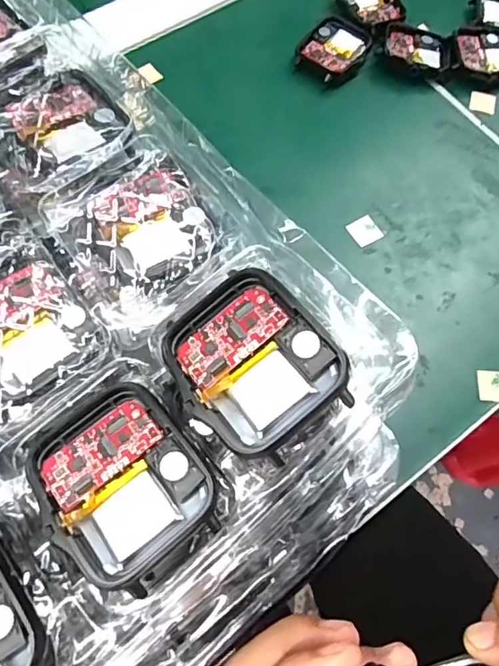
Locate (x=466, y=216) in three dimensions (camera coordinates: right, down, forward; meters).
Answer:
(0.121, -0.065, 0.283)

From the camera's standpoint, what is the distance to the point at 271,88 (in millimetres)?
313

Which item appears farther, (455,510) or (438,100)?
(455,510)

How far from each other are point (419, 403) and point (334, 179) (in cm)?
13.4

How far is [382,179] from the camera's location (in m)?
0.289

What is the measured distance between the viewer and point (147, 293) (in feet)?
0.500

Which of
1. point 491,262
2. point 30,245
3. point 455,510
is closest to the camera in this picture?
point 30,245

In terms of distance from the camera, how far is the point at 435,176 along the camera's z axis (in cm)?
29.3

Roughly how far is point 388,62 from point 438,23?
0.217 feet

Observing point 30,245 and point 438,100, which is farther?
point 438,100

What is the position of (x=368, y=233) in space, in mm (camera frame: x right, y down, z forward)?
(66, -55, 277)

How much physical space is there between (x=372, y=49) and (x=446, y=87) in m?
0.052

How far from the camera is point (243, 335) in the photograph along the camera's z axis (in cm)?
13.5

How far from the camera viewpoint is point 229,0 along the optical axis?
0.338m

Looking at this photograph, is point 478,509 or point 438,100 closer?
point 438,100

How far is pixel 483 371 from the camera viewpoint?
25.3 centimetres

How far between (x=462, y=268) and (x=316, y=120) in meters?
0.123

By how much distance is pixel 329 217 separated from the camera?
28.1 centimetres

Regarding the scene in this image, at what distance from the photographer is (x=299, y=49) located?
0.312m

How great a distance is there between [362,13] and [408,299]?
0.665 feet

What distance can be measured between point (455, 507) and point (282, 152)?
33.07 inches

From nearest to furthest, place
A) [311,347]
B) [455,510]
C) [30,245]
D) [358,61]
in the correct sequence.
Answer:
[311,347] < [30,245] < [358,61] < [455,510]

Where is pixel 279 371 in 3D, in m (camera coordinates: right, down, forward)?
(0.008, 0.010, 0.131)
